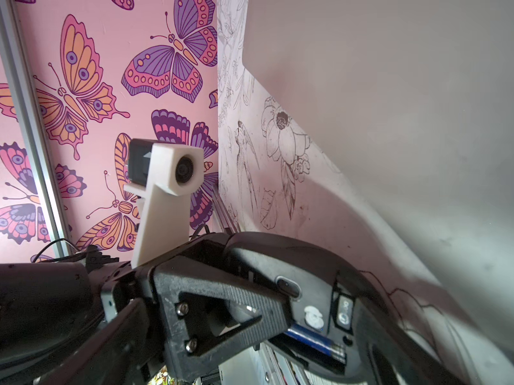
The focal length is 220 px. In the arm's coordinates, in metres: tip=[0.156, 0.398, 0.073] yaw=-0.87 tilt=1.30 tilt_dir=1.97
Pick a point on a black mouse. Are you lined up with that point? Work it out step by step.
Black mouse: pixel (312, 267)
Where the gripper would land, going straight down: (312, 299)
Error right in the image ≈ -0.006 m
Error up in the image ≈ 0.012 m
Image right, in the arm's axes = (cos(yaw), sin(yaw)) = (cos(-0.87), sin(-0.87)) = (0.645, -0.764)
Image up, in the arm's axes = (-sin(yaw), cos(yaw)) = (0.764, 0.645)
Move = error right × image right + error up × image up = -0.006 × (0.645, -0.764) + 0.012 × (0.764, 0.645) = (0.005, 0.012) m
New position = tip + move = (0.156, 0.398) + (0.005, 0.012) = (0.161, 0.410) m
Distance to move = √(0.005² + 0.012²) = 0.013 m
Lined up (within 0.02 m)? 0.013 < 0.02, so yes
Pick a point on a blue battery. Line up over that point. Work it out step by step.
Blue battery: pixel (312, 339)
Where the gripper would land, going straight down: (312, 299)
Error right in the image ≈ -0.001 m
Error up in the image ≈ -0.021 m
Image right, in the arm's axes = (cos(yaw), sin(yaw)) = (cos(-0.87), sin(-0.87)) = (0.645, -0.764)
Image up, in the arm's axes = (-sin(yaw), cos(yaw)) = (0.764, 0.645)
Move = error right × image right + error up × image up = -0.001 × (0.645, -0.764) + (-0.021) × (0.764, 0.645) = (-0.017, -0.013) m
New position = tip + move = (0.156, 0.398) + (-0.017, -0.013) = (0.139, 0.385) m
Distance to move = √((-0.017)² + (-0.013)²) = 0.021 m
Lined up before moving (within 0.02 m)? 0.021 ≥ 0.02, so no
